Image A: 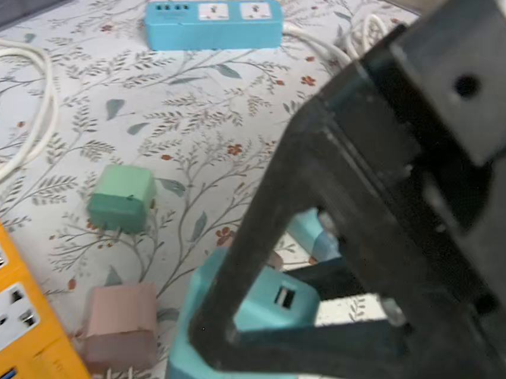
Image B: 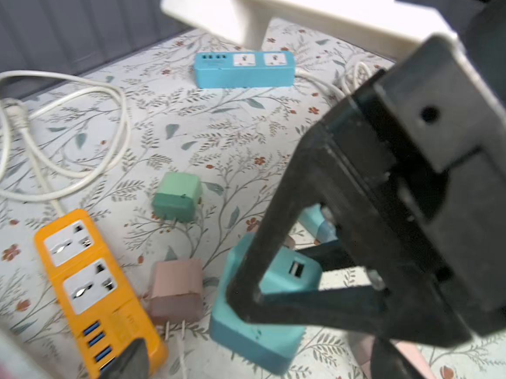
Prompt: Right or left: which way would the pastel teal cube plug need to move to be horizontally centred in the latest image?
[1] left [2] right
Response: [2] right

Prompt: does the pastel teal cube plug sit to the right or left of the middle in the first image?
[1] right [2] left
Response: [2] left

